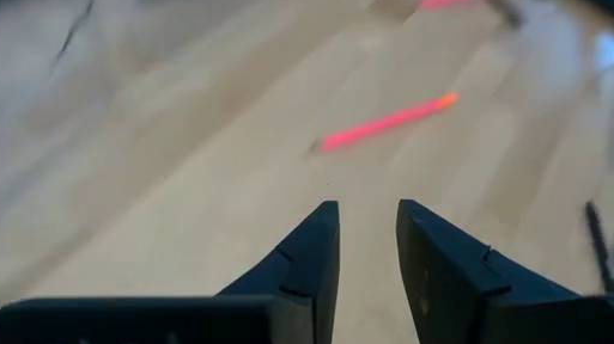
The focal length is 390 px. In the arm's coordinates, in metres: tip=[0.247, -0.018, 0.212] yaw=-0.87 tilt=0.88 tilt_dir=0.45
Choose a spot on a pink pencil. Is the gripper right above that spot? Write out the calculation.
Pink pencil: at (335, 140)
Spot straight below the gripper: (260, 312)
Gap right in the picture ≈ 0.060 m
Gap up in the picture ≈ 0.161 m
Picture right, in the arm's axes = (cos(yaw), sin(yaw)) = (cos(-0.87), sin(-0.87)) = (0.645, -0.764)
Picture up, in the arm's axes = (-sin(yaw), cos(yaw)) = (0.764, 0.645)
Move = gap right × picture right + gap up × picture up = 0.060 × (0.645, -0.764) + 0.161 × (0.764, 0.645) = (0.162, 0.058) m
Target = tip + move = (0.247, -0.018) + (0.162, 0.058) = (0.409, 0.040) m
Distance to move = √(0.162² + 0.058²) = 0.172 m
Lined up (within 0.02 m)? 0.172 ≥ 0.02, so no
